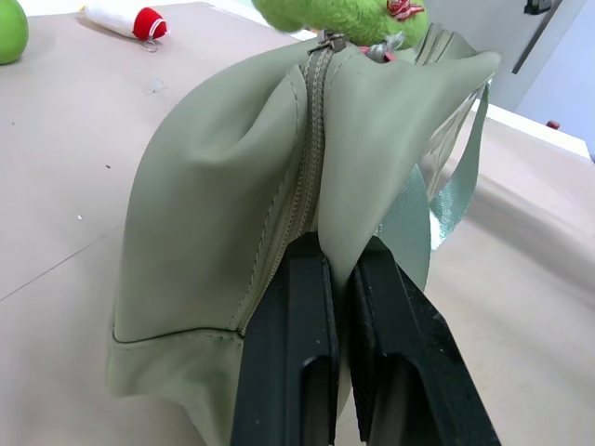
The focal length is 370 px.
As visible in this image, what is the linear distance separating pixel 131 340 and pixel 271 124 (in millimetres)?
80

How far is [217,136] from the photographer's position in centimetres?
9.1

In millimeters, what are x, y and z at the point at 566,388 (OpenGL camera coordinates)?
(168, -105, -228)

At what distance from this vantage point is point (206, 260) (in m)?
0.101

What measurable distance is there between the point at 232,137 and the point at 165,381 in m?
0.084

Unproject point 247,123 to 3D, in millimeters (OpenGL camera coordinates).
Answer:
(-14, 26, -95)

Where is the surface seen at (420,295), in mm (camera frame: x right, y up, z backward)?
(22, -13, -67)

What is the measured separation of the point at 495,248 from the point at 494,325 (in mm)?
97

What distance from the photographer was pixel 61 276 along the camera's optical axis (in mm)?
204

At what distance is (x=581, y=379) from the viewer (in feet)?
0.777

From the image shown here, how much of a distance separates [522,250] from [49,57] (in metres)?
0.531

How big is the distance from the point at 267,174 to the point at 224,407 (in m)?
0.077

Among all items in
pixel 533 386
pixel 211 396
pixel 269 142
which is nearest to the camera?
pixel 269 142

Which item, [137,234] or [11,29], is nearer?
[137,234]

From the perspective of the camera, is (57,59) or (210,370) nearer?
(210,370)

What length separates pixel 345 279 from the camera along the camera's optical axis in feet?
0.245

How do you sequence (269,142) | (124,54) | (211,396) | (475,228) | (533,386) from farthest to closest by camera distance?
(124,54)
(475,228)
(533,386)
(211,396)
(269,142)

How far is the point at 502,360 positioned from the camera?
233 mm

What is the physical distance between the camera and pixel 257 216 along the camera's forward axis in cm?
9.9

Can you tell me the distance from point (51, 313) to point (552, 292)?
1.169 feet

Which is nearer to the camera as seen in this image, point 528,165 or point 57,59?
point 57,59

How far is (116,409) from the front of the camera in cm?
15.9

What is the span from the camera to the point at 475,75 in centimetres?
9.5
